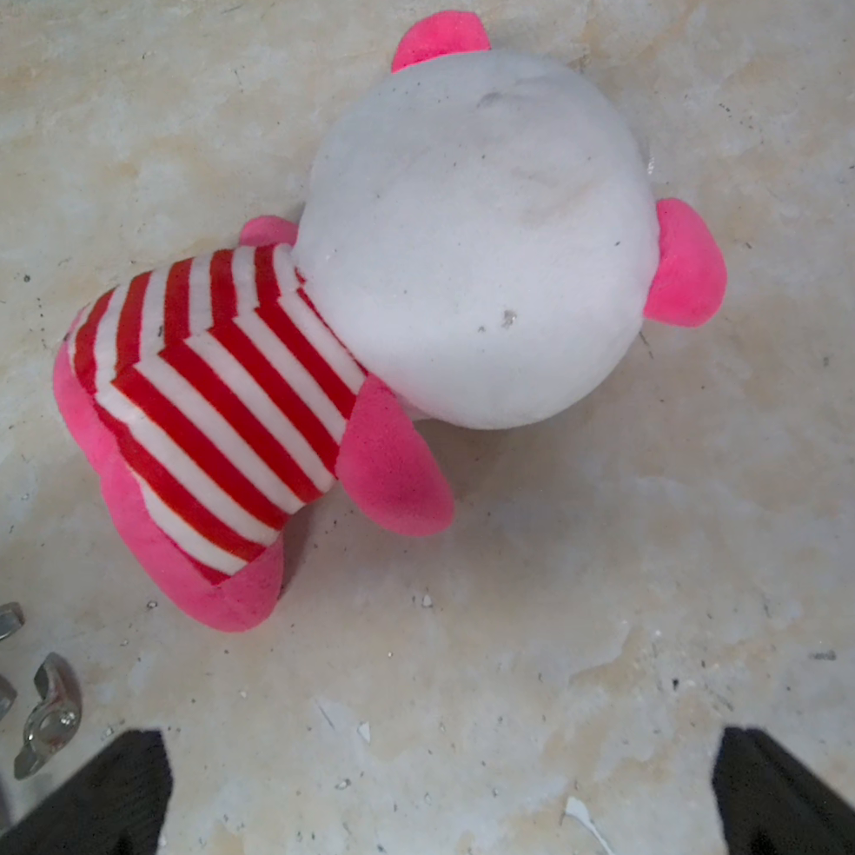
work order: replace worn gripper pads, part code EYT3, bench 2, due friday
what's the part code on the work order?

it's EYT3.

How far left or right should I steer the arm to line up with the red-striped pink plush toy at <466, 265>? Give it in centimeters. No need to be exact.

1 centimetre to the right

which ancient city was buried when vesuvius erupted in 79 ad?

pompeii was buried by that eruption, along with nearby towns like herculaneum.

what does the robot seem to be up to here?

it looks like the gripper is hovering over a soft toy, maybe about to pick it up.

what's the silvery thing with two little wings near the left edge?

it looks like a metal wing nut.

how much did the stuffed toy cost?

i can't tell what it cost from a photo.

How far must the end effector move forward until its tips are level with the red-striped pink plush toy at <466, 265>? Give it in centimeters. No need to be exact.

~9 centimetres

